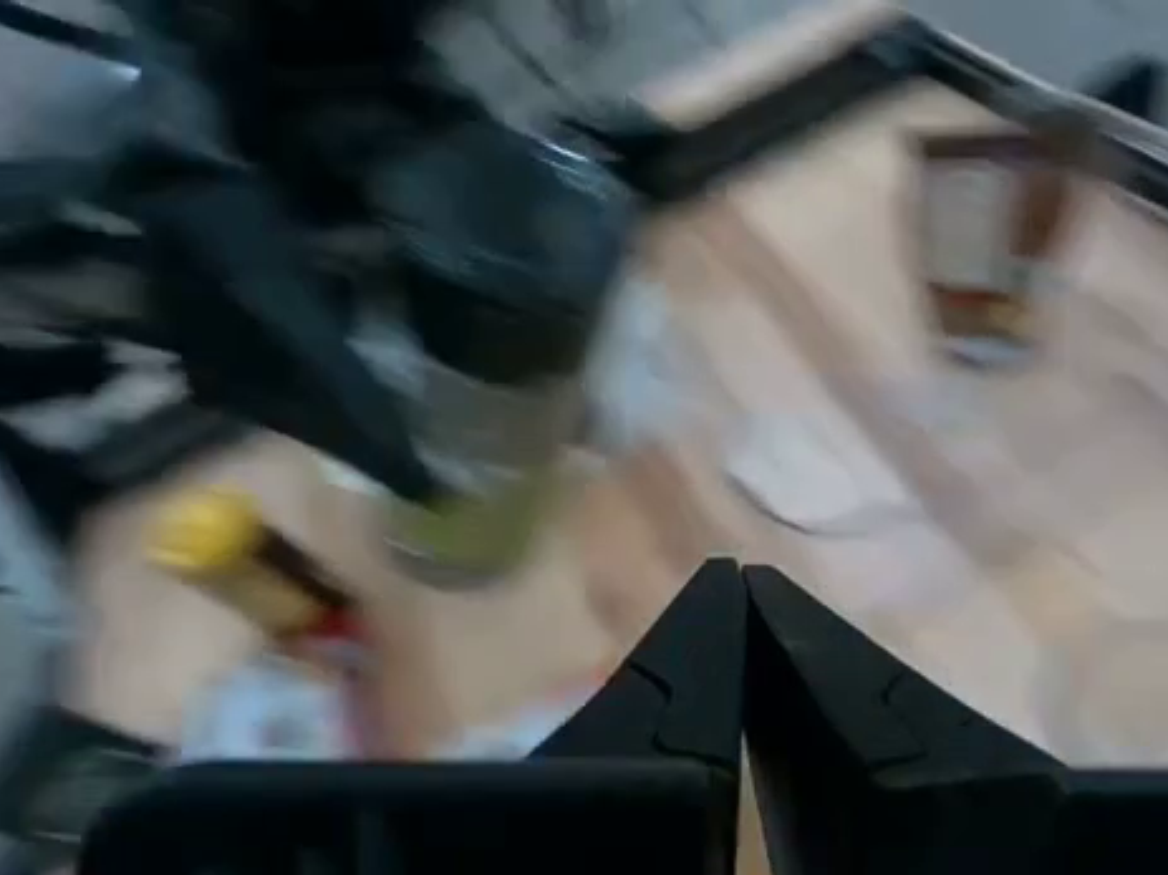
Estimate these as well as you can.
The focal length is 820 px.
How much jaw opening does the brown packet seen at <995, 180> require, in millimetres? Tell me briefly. The span of the brown packet seen at <995, 180> from edge to edge is 69 millimetres.
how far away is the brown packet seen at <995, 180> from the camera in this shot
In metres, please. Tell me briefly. The distance between the lens and the brown packet seen at <995, 180> is 0.388 metres.
